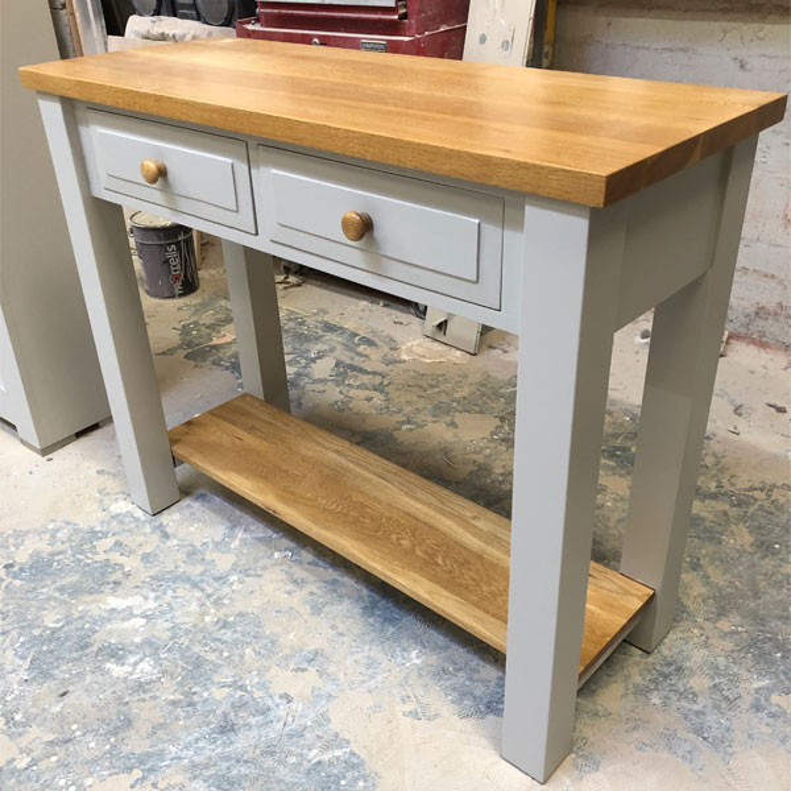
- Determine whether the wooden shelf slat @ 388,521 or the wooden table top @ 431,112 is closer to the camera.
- the wooden table top
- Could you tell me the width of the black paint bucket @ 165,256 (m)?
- 0.15 metres
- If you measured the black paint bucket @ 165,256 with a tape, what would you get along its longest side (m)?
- 0.25 metres
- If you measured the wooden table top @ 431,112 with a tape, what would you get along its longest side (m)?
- 1.00 metres
